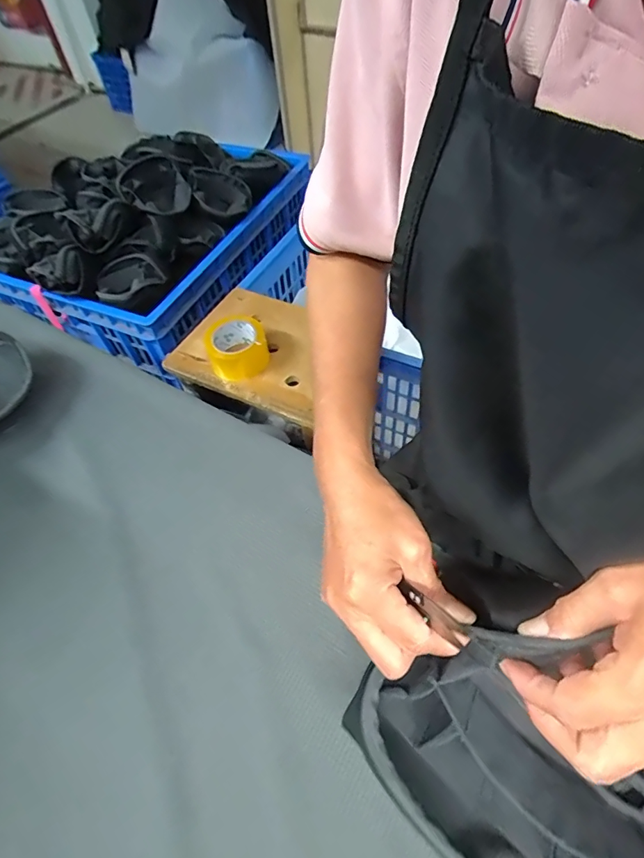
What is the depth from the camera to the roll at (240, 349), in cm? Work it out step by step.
Opposite edges: (236, 316), (236, 383)
Physical size across the line of sight ≈ 12.0 cm
Apparent size = 383 - 316 = 67 px
Focal length ≈ 460 px
Depth = focal length · physical size / apparent size = 460 · 12.0 / 67 = 82.4 cm
